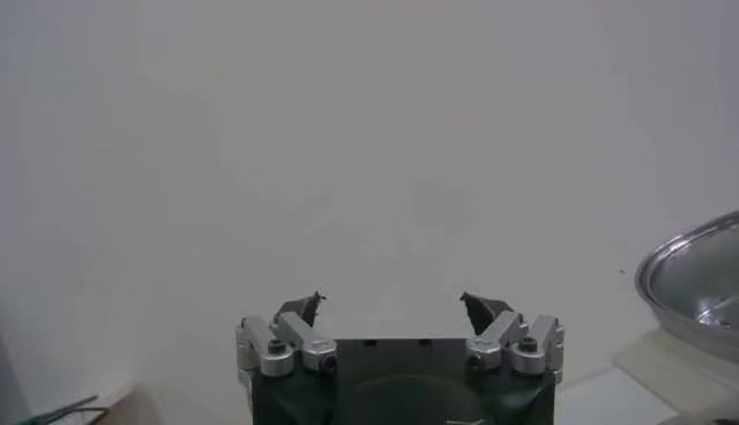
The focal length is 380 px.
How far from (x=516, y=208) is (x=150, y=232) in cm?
52.5

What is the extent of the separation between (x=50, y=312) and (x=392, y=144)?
53.9cm

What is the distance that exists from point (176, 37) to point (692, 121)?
2.467 ft

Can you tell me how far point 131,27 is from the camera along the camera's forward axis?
51.2 cm

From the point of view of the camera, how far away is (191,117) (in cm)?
52.3

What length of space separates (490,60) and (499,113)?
77mm

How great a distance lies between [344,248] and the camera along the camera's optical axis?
54.6cm

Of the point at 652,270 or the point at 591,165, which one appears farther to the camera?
the point at 591,165

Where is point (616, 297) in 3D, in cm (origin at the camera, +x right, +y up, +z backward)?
(37.0, -12.6, -56.9)

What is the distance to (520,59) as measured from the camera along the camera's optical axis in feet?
1.801

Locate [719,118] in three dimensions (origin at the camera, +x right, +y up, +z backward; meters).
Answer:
(0.517, 0.141, -0.558)

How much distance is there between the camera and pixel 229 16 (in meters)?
0.516

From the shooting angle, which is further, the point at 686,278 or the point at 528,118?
the point at 528,118

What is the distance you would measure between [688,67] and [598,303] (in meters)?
0.372

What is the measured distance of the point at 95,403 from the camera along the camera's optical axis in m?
0.502

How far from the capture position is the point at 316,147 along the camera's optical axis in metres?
0.535

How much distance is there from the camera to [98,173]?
52.3 centimetres

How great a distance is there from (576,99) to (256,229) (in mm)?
501

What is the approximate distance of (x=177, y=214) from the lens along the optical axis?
53.1 centimetres

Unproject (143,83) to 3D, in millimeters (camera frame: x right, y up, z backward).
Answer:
(-313, 179, -518)
